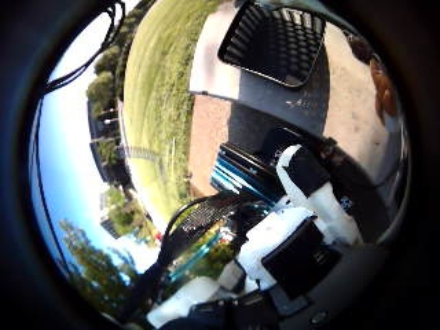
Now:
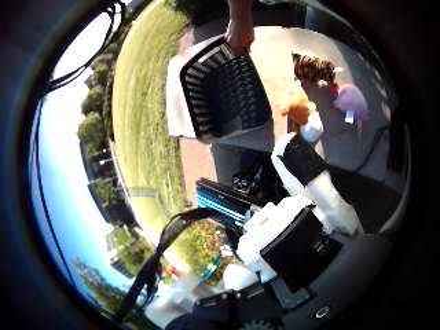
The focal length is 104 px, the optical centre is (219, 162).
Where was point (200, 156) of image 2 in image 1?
[213, 124]
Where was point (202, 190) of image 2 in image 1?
[227, 157]
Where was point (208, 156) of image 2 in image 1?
[222, 126]
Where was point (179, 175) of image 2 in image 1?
[185, 143]
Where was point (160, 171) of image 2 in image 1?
[165, 135]
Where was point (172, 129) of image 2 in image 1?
[195, 86]
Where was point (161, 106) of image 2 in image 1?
[181, 66]
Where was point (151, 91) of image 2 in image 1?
[173, 50]
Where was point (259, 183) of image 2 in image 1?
hidden
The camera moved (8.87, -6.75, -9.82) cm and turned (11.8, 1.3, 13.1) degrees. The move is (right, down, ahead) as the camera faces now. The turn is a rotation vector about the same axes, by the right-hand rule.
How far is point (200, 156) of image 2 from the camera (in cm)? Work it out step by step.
Match in image 1: (213, 124)
Lens distortion: small
Without the rotation = (213, 124) rotated by (-11.8, -1.3, -13.1) degrees = (205, 149)
Disparity in y = 149 − 156 = -7 px, too small to triangulate
Estimated depth ≈ 136.4 cm
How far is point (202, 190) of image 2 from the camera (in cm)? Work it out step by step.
Match in image 1: (227, 157)
Lens distortion: small
Without the rotation = (227, 157) rotated by (-11.8, -1.3, -13.1) degrees = (226, 177)
Disparity in x = 226 − 202 = 24 px
Pixels from centre = 226 − 219 = 7 px
Depth = (focal length × move right − pixels from centre × move ahead) / disparity = (104 × 8.87 − 7 × (-9.82)) / 24 = (922.48 − (-68.74)) / 24 = 991.22 / 24 = 41.3 cm
